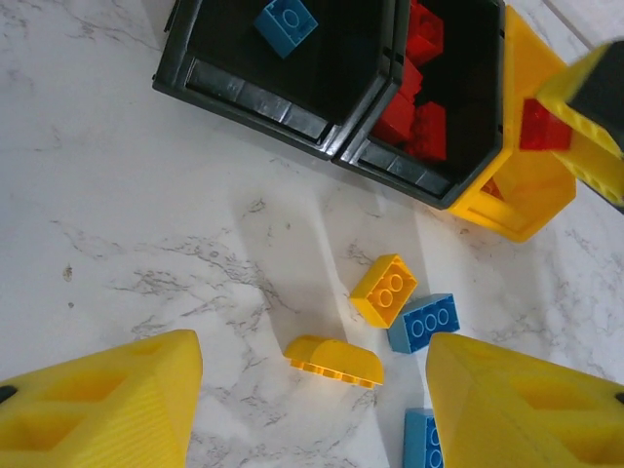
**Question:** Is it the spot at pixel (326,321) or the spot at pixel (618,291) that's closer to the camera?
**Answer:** Of the spot at pixel (326,321) and the spot at pixel (618,291), nearest the camera position is the spot at pixel (326,321).

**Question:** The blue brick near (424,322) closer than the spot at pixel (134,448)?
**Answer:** No

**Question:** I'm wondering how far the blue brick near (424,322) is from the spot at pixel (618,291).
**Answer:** The estimated distance from the blue brick near (424,322) to the spot at pixel (618,291) is 459 mm.

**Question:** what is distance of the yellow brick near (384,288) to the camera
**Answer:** The yellow brick near (384,288) has a depth from the camera of 288 mm.

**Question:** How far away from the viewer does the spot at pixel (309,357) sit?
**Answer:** As far as I can tell, the spot at pixel (309,357) is 234 mm from the camera.

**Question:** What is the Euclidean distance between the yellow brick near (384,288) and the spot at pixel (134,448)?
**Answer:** The distance separating the yellow brick near (384,288) and the spot at pixel (134,448) is roughly 240 mm.

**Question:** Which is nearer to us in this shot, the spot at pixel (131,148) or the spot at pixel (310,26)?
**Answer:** Depth-wise, of the spot at pixel (131,148) and the spot at pixel (310,26), the nearer is the spot at pixel (131,148).

